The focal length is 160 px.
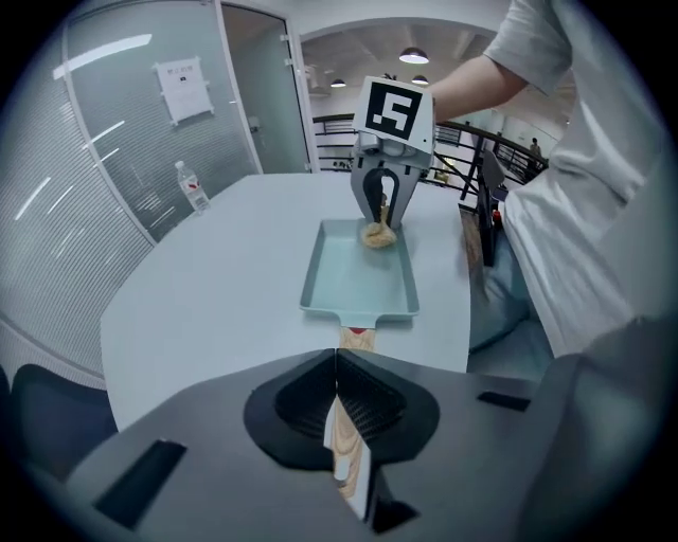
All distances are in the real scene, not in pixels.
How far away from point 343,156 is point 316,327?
226.5 centimetres

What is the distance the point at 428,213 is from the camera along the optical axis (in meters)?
0.360

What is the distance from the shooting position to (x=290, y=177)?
57.0 centimetres

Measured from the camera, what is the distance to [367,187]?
0.225m

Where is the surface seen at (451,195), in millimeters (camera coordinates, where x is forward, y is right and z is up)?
(411, 367, 242)

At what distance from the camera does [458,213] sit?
356 millimetres

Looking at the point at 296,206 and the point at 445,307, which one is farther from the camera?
the point at 296,206

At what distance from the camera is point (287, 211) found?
1.339ft

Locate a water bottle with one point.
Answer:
(192, 191)

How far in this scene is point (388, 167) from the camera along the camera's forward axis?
18.5cm

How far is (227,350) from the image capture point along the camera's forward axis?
195mm

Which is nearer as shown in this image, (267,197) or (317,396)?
(317,396)

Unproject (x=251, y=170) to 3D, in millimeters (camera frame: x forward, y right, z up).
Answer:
(1156, -731, 876)

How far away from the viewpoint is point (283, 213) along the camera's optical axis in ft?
1.327

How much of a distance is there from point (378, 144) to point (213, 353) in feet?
1.187

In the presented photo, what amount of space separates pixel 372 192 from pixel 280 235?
0.724ft

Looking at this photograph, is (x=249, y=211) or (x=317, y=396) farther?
(x=249, y=211)

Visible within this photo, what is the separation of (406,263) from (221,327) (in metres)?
0.318

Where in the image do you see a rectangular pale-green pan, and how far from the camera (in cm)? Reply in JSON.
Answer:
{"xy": [361, 277], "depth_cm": 25.4}

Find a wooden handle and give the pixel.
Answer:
(349,445)
